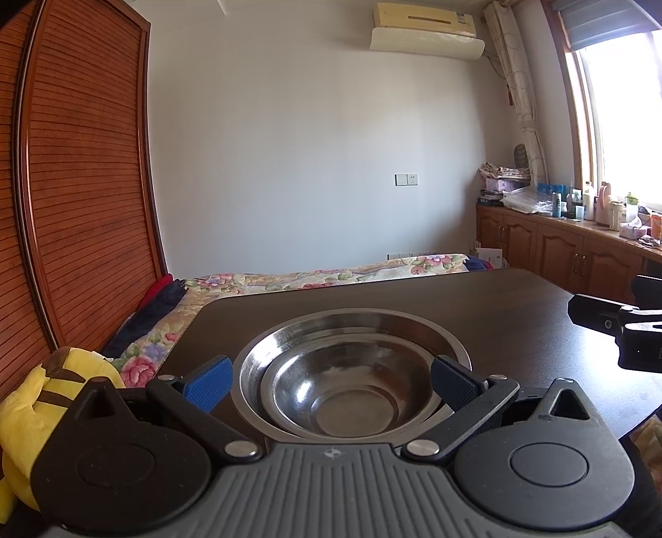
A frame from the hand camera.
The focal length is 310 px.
nearer the camera? pixel column 208, row 240 or pixel column 394, row 33
Answer:
pixel column 394, row 33
For this image, determine the depth of pixel column 453, row 153. I need it in feet.
Answer:
6.9
Which is the more faraway one, pixel column 326, row 108 or pixel column 97, row 167?
Answer:
pixel column 326, row 108
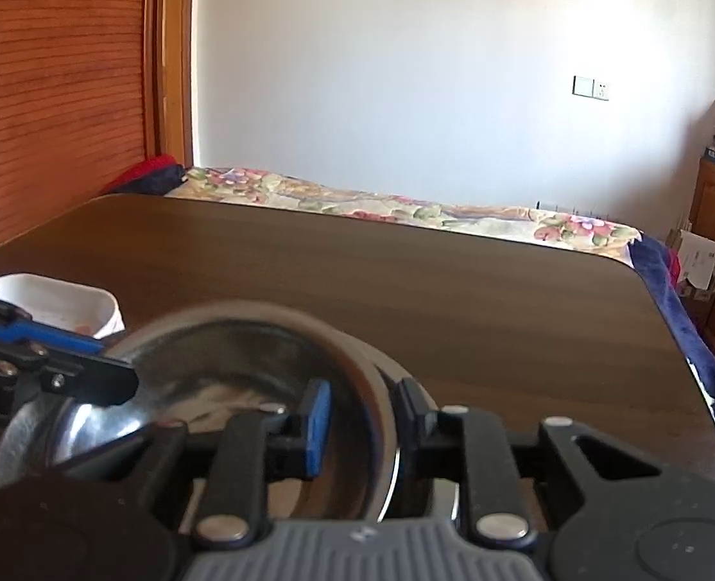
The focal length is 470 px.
nearer the camera? pixel column 470, row 345 or pixel column 546, row 90
Answer:
pixel column 470, row 345
For this image, determine the depth of pixel column 314, row 190. I need it in feet.
Answer:
4.9
Which is the more faraway one, pixel column 670, row 77 or pixel column 712, row 422?
Answer:
pixel column 670, row 77
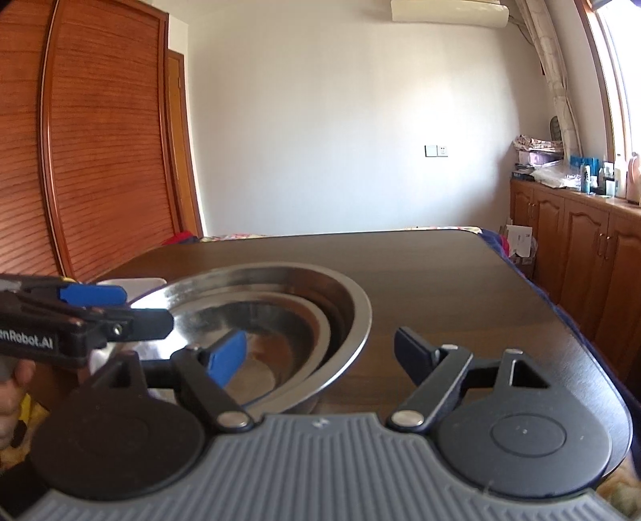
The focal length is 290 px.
nearer the camera? pixel column 241, row 25 or pixel column 141, row 152
Answer:
pixel column 141, row 152
For this image, determine the depth of pixel column 357, row 98. I need it in feet.
Answer:
6.2
